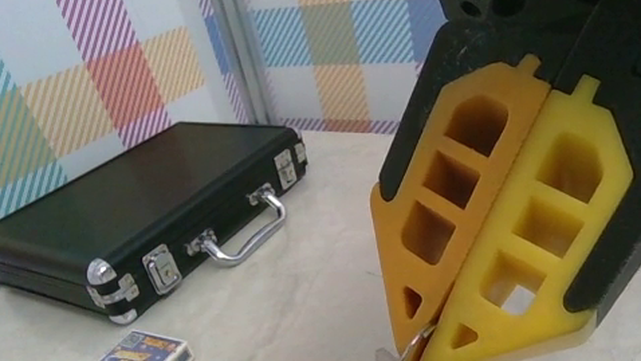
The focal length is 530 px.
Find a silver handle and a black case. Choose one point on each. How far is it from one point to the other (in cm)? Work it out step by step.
Silver handle: at (264, 193), depth ≈ 56.6 cm
Black case: at (101, 246), depth ≈ 44.3 cm
Gap across the image ≈ 12.4 cm
Depth gap = 56.6 − 44.3 = 12.3 cm
Total distance = √(gap across the image² + depth gap²) = √(12.4² + 12.3²) = 17.5 cm
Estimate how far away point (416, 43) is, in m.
0.729
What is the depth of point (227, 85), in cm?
85.1
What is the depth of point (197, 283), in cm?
49.4
